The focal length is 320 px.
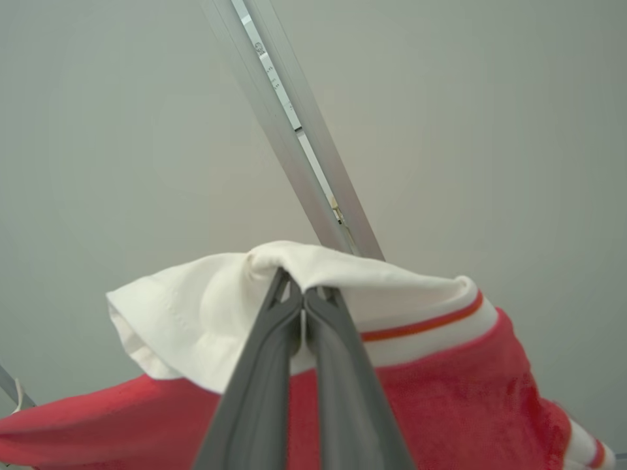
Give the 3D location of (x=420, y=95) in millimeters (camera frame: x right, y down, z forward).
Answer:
(122, -159, 371)

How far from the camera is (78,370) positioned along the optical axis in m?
0.645

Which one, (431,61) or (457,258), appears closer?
(431,61)

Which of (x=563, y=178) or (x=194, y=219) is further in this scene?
(x=194, y=219)

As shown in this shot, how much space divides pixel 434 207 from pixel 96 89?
0.486m

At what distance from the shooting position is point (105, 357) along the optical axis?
24.31 inches

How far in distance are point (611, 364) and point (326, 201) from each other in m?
0.464

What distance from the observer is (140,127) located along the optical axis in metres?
0.429

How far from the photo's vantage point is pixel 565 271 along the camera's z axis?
423mm

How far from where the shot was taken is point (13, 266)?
1.852 ft

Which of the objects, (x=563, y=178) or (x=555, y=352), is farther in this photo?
(x=555, y=352)

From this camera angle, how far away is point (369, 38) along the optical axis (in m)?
0.357

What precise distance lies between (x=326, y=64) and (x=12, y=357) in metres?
0.905

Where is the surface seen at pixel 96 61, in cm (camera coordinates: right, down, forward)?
(-29.4, -23.5, 40.4)

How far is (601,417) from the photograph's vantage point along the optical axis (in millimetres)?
494

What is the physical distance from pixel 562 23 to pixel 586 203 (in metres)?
0.200

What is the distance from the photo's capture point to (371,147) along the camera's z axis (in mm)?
402
